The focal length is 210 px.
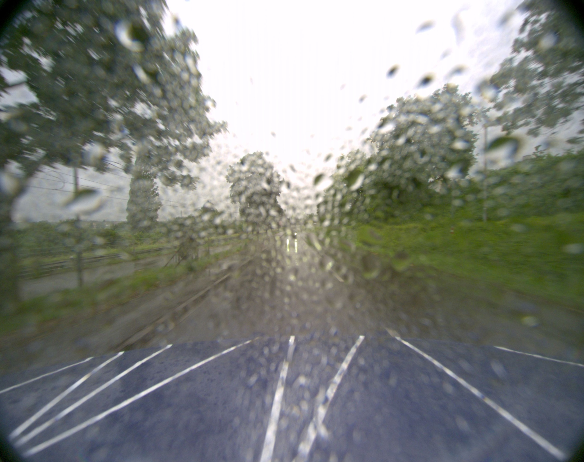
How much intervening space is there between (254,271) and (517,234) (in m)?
9.39

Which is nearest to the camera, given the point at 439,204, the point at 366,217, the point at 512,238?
the point at 512,238

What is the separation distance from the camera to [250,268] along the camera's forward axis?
30.6 feet

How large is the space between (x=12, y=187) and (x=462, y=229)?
580 inches

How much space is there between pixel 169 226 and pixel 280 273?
262ft

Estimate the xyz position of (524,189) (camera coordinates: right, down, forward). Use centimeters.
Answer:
(1561, -297, 1386)

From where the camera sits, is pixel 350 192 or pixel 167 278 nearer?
pixel 167 278

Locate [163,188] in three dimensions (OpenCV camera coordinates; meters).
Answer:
(-4.31, -1.49, 6.81)

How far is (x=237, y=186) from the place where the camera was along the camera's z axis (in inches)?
1239

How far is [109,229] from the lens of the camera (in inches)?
1366

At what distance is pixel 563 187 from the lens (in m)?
11.1

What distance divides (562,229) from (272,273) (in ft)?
30.7

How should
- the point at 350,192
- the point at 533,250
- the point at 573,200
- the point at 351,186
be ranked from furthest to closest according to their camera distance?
the point at 350,192
the point at 351,186
the point at 573,200
the point at 533,250

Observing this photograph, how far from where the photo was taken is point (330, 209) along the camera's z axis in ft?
160

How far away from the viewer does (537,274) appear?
16.3ft

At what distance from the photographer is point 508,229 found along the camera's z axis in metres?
8.02

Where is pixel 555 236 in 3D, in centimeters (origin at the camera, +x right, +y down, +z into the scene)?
(754, 9, 591)

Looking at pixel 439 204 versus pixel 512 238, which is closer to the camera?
pixel 512 238

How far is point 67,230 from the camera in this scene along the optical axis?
32.4 m

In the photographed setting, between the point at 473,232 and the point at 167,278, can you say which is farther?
the point at 473,232

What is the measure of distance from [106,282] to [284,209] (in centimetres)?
4405

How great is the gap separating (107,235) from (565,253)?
46.7 m
